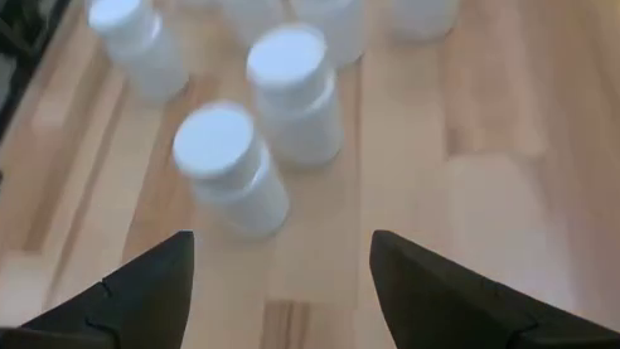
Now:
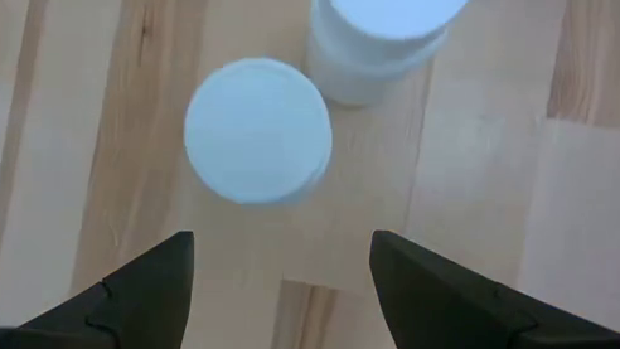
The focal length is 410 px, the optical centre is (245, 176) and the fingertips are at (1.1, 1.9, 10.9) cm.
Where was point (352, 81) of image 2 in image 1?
[290, 133]
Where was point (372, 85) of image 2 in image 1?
[304, 132]
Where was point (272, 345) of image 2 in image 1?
out of view
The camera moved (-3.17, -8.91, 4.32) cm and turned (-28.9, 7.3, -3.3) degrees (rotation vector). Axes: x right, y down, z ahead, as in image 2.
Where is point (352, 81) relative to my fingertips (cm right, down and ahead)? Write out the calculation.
Same point in image 1: (290, 133)
Lens distortion: small
Without the rotation = (290, 133) rotated by (28.9, -7.3, 3.3) degrees = (250, -107)
Parallax in y = -107 - 81 = -188 px
Pixels from centre = -107 - 176 = -283 px
Depth = (focal length * move down - pixels from centre * move ahead) / parallax = (410 * (-8.91) - (-283) * 4.32) / (-188) = (-3653.1 - (-1222.56)) / (-188) = -2430.54 / (-188) = 12.9 cm
Right of the camera = (x - centre x) * depth / focal length = (352 - 245) * 12.9 / 410 = 3.4 cm
Down from the camera = (y - centre y) * depth / focal length = (81 - 176) * 12.9 / 410 = -3.0 cm
Offset = (right, down, depth) - fingertips = (3.4, -3.0, 12.9) - (1.1, 1.9, 10.9) = (2.3, -4.9, 2.0) cm
Between the fingers? no
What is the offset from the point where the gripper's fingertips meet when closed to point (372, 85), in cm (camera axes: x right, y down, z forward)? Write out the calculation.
Same point in image 1: (304, 132)
Lens distortion: small
Without the rotation = (304, 132) rotated by (28.9, -7.3, 3.3) degrees = (267, -106)
Parallax in y = -106 - 85 = -191 px
Pixels from centre = -106 - 176 = -282 px
Depth = (focal length * move down - pixels from centre * move ahead) / parallax = (410 * (-8.91) - (-282) * 4.32) / (-191) = (-3653.1 - (-1218.24)) / (-191) = -2434.86 / (-191) = 12.7 cm
Right of the camera = (x - centre x) * depth / focal length = (372 - 245) * 12.7 / 410 = 3.9 cm
Down from the camera = (y - centre y) * depth / focal length = (85 - 176) * 12.7 / 410 = -2.8 cm
Offset = (right, down, depth) - fingertips = (3.9, -2.8, 12.7) - (1.1, 1.9, 10.9) = (2.8, -4.7, 1.8) cm
Between the fingers? no
